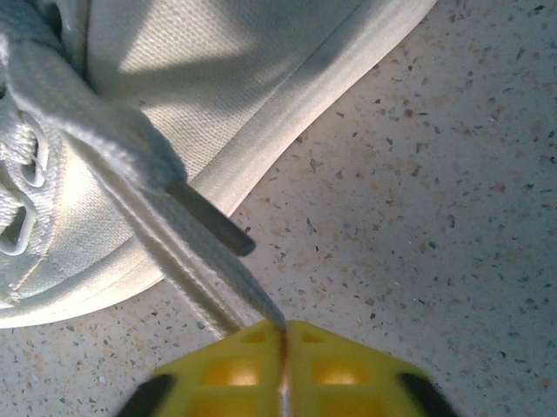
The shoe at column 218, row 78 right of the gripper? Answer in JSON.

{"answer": false}

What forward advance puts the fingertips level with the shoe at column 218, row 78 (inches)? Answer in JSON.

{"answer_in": 1.2}

